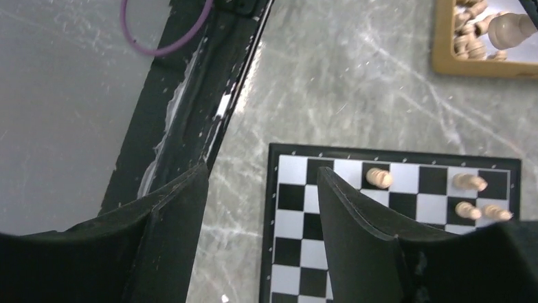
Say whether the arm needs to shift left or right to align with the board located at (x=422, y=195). right
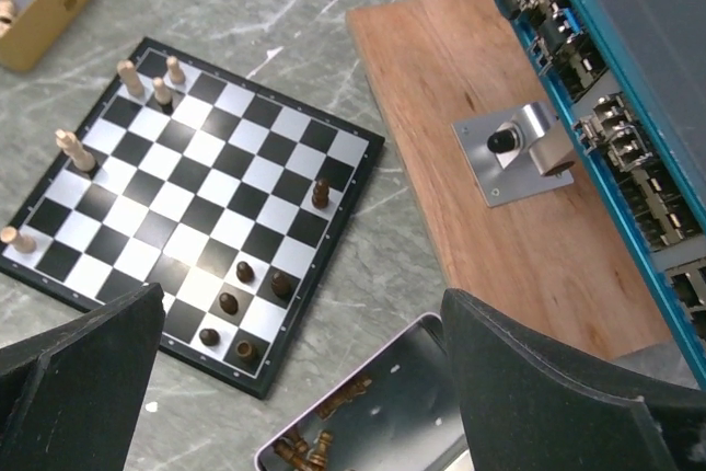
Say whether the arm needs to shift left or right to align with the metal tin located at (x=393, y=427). right
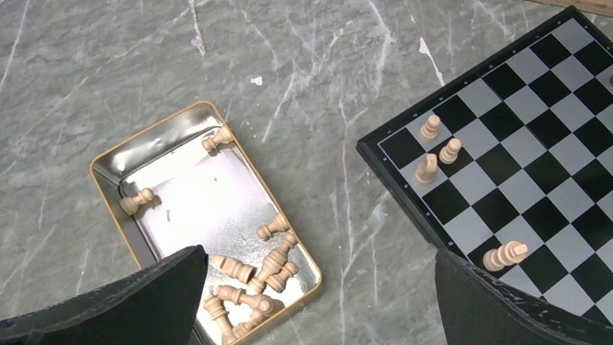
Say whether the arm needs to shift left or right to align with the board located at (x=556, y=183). right
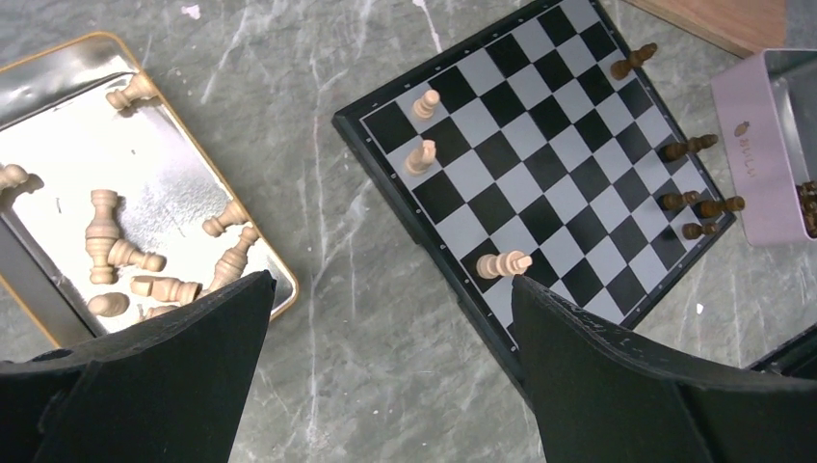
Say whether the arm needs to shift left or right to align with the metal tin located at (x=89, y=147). left
